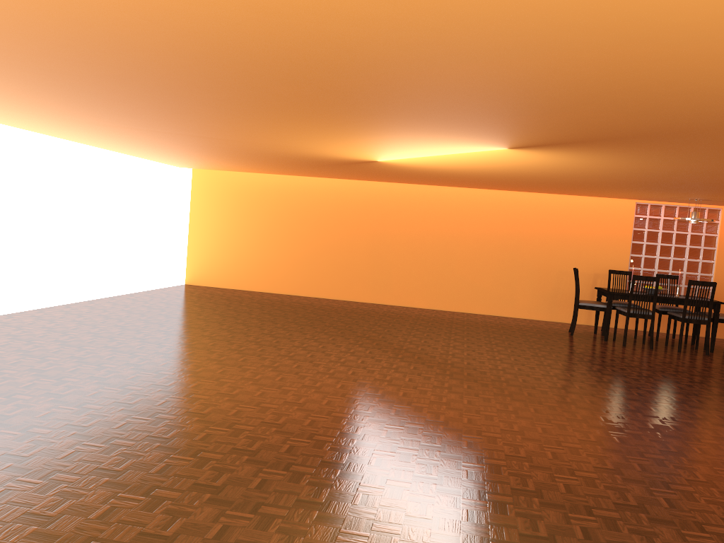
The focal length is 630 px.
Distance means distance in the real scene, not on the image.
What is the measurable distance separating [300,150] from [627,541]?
168 inches

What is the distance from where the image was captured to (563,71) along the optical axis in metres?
2.38

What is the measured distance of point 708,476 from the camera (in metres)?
3.05

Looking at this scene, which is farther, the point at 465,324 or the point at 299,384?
the point at 465,324

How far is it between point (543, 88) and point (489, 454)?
5.72ft

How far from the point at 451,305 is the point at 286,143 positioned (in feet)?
14.3

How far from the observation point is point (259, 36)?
7.37 ft

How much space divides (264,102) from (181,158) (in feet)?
13.9

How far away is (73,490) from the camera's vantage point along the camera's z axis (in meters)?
2.34

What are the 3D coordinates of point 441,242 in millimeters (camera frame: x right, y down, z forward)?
(1123, -404, 8850)

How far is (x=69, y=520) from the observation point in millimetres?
2110

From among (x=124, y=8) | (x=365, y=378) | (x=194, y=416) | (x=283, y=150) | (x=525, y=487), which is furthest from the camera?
(x=283, y=150)

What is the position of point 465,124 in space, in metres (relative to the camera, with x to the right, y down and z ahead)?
(0.61, -0.86, 3.67)

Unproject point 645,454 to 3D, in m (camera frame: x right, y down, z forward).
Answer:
(1.50, 0.96, 3.30)

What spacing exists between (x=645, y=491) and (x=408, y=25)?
2.23m

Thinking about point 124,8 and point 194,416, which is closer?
point 124,8

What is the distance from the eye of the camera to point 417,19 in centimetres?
193

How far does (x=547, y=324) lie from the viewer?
8.34 m

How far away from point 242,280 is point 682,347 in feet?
19.4

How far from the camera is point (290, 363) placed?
4735mm

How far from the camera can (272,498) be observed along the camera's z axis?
241 cm

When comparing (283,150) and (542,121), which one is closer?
(542,121)

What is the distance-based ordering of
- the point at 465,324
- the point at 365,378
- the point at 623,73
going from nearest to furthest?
the point at 623,73 < the point at 365,378 < the point at 465,324
